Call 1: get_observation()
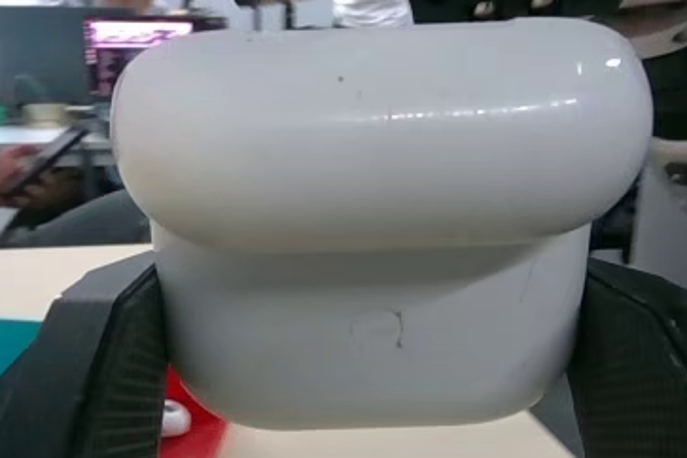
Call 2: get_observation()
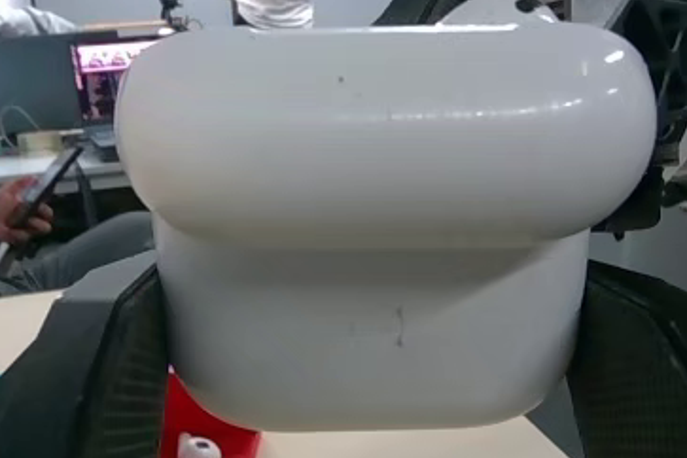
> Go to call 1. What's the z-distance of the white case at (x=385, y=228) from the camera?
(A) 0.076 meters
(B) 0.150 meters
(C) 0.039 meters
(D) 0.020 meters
(A) 0.076 meters
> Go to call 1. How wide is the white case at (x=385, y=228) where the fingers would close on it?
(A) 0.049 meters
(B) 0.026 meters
(A) 0.049 meters
